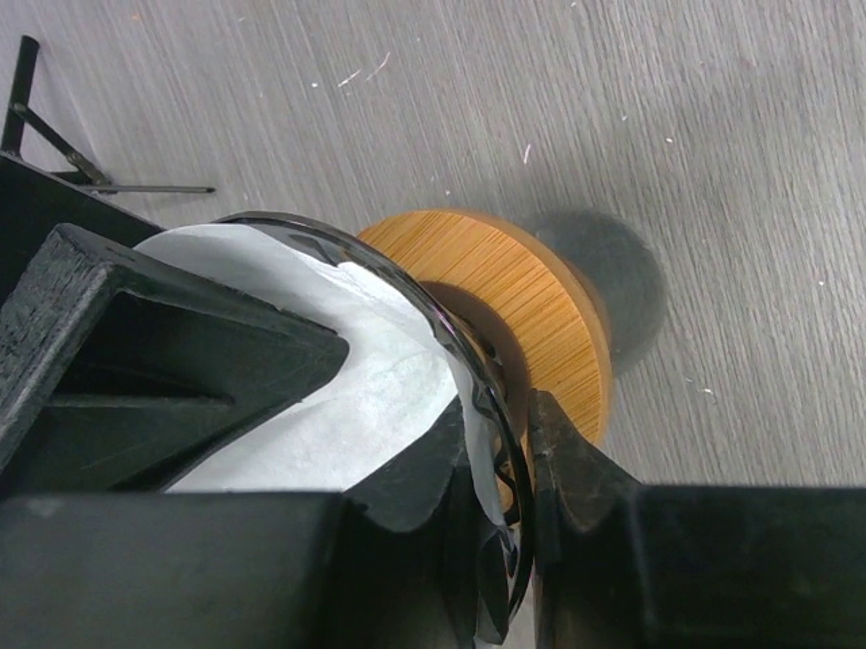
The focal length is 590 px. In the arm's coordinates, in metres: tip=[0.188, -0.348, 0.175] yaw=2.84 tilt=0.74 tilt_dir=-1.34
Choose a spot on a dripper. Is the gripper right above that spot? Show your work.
Dripper: at (524, 291)
Going straight down, the gripper lands at: (535, 374)
Offset right in the image ≈ -0.003 m
Offset up in the image ≈ 0.024 m
Image right, in the arm's axes = (cos(yaw), sin(yaw)) = (cos(2.84), sin(2.84)) = (-0.955, 0.297)
Image up, in the arm's axes = (-sin(yaw), cos(yaw)) = (-0.297, -0.955)
Move = offset right × image right + offset up × image up = -0.003 × (-0.955, 0.297) + 0.024 × (-0.297, -0.955) = (-0.004, -0.024) m
Goal = tip + move = (0.188, -0.348) + (-0.004, -0.024) = (0.184, -0.372) m
Distance to move = √((-0.004)² + (-0.024)²) = 0.024 m
Lined up (within 0.02 m)? 0.024 ≥ 0.02, so no
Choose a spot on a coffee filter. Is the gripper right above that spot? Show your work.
Coffee filter: at (348, 392)
Going straight down, the gripper lands at: (535, 374)
Offset right in the image ≈ -0.042 m
Offset up in the image ≈ -0.002 m
Image right, in the arm's axes = (cos(yaw), sin(yaw)) = (cos(2.84), sin(2.84)) = (-0.955, 0.297)
Image up, in the arm's axes = (-sin(yaw), cos(yaw)) = (-0.297, -0.955)
Move = offset right × image right + offset up × image up = -0.042 × (-0.955, 0.297) + (-0.002) × (-0.297, -0.955) = (0.041, -0.011) m
Goal = tip + move = (0.188, -0.348) + (0.041, -0.011) = (0.229, -0.359) m
Distance to move = √(0.041² + (-0.011)²) = 0.042 m
Lined up (within 0.02 m)? 0.042 ≥ 0.02, so no
